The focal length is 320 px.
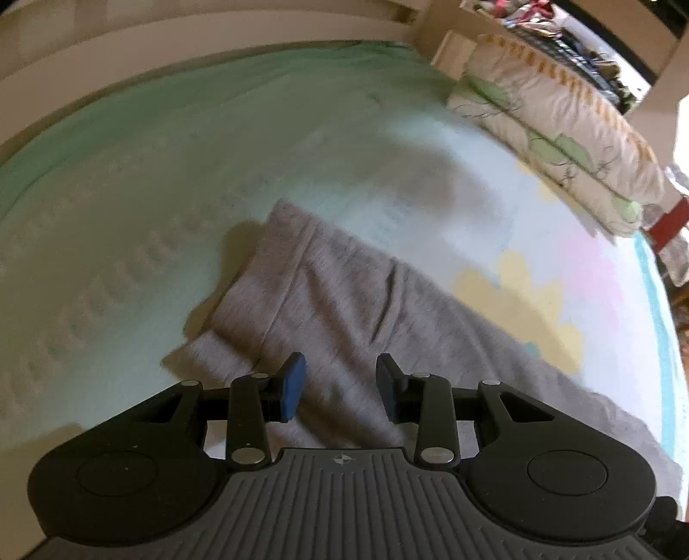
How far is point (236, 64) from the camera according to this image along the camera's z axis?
1.586 ft

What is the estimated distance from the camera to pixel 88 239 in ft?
0.747

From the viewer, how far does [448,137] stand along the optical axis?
0.561 meters

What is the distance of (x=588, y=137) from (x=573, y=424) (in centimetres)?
81.1

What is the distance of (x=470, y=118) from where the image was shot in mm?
673

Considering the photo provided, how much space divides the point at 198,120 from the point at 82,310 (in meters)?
0.299

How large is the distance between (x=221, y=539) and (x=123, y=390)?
0.200 metres

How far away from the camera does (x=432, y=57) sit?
972mm

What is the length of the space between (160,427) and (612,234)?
3.300ft

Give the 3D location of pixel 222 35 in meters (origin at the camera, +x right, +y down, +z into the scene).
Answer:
(-0.208, -0.441, 0.399)

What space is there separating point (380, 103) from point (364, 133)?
0.524 feet

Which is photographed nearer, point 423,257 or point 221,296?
point 221,296

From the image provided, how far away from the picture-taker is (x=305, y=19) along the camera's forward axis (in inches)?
19.88

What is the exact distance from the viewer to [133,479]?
0.153 feet

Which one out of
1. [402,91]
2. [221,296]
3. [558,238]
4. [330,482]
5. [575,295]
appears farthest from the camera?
[402,91]

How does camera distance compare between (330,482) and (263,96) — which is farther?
(263,96)

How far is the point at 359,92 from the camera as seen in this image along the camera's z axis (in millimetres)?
554

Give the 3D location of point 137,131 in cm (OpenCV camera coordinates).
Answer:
(-26.8, -20.7, 32.2)

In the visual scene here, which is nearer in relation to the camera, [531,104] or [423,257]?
[423,257]

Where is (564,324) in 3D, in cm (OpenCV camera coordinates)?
(31.1, 4.9, 36.9)

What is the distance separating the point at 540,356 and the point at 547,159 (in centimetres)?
57.6

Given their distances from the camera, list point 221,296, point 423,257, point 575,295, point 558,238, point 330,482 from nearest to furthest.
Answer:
point 330,482 < point 221,296 < point 423,257 < point 575,295 < point 558,238

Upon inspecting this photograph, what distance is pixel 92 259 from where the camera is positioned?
0.220 metres
